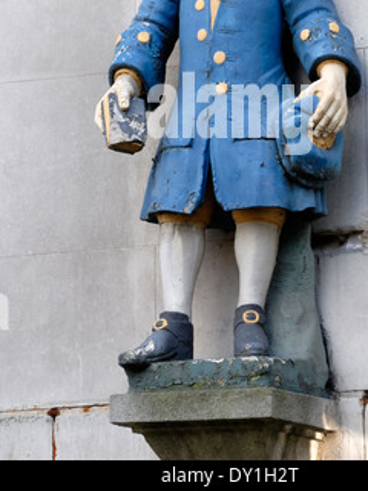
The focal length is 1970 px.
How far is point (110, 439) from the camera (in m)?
7.33
